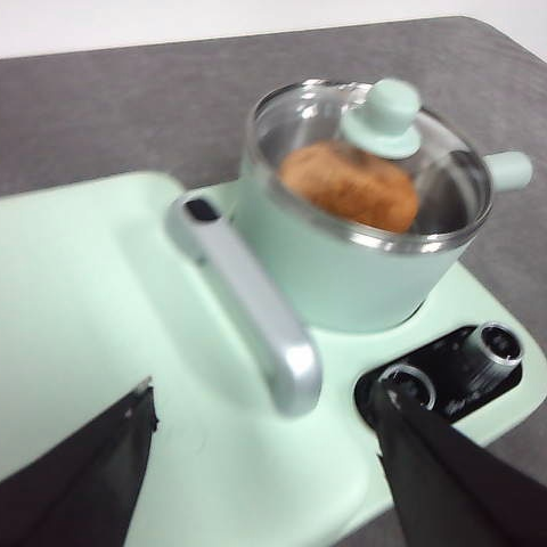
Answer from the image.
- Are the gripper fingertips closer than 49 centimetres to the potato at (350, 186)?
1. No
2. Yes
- 2
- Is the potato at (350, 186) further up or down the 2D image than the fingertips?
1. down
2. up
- 2
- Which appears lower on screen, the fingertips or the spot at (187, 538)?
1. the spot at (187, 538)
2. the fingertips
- 1
